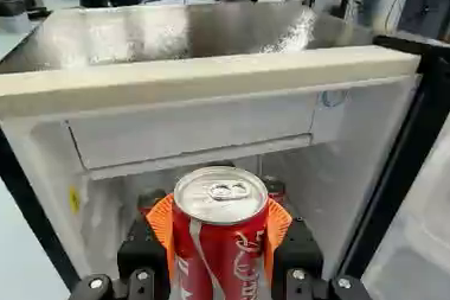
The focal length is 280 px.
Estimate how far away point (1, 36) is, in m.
3.546
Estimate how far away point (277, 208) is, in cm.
17.3
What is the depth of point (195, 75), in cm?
25.6
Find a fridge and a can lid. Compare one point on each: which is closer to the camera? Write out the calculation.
Fridge: pixel (434, 172), depth ≈ 28.3 cm
Can lid: pixel (216, 193), depth ≈ 16.0 cm
Depths: 16.0 < 28.3
Closer to the camera: can lid
